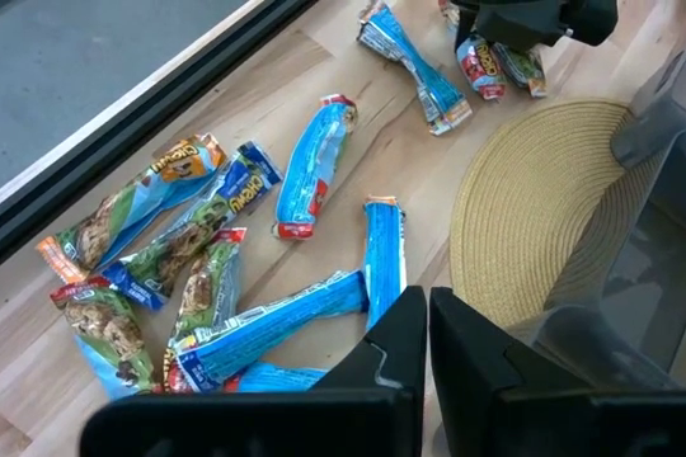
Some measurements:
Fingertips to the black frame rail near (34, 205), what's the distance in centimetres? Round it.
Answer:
around 29 cm
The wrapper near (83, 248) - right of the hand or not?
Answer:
no
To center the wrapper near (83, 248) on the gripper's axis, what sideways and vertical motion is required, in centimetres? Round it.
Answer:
left: 21 cm; down: 4 cm
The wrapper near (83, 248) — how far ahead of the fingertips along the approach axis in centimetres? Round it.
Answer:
around 14 cm
